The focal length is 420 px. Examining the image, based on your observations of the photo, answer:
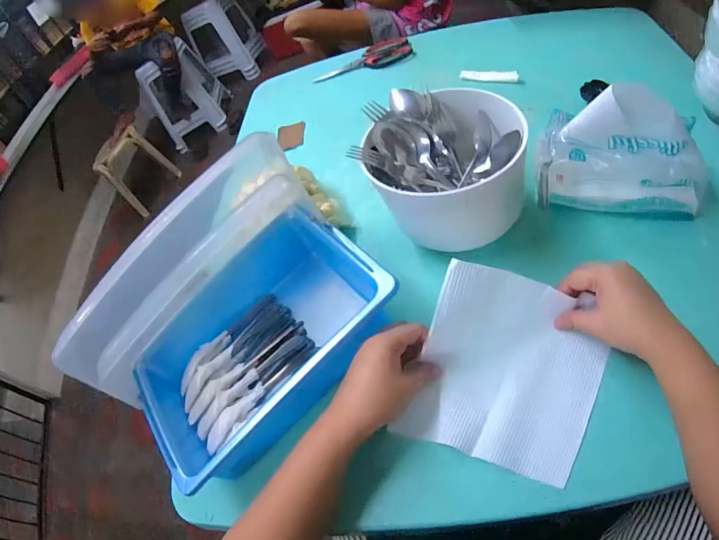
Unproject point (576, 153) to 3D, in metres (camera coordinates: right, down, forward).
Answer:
(0.219, -0.130, 0.390)

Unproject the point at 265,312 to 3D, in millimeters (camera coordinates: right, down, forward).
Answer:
(-121, 51, 534)

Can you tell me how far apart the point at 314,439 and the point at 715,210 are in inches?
20.75

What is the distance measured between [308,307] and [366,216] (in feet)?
0.51

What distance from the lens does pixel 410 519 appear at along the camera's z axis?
34.4cm

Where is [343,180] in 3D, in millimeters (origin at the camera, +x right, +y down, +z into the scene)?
(-28, -138, 639)

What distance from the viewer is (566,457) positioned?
31.8 centimetres

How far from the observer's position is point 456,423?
373 millimetres

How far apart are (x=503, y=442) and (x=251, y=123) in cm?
75.4

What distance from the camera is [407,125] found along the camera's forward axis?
18.21 inches

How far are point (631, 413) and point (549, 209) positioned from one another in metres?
0.26

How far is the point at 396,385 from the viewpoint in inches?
14.41

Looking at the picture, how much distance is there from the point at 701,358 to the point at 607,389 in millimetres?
99

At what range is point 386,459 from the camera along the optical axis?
0.38 metres

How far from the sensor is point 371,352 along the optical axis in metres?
0.37

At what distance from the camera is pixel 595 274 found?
0.33m

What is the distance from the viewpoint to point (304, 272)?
1.802ft
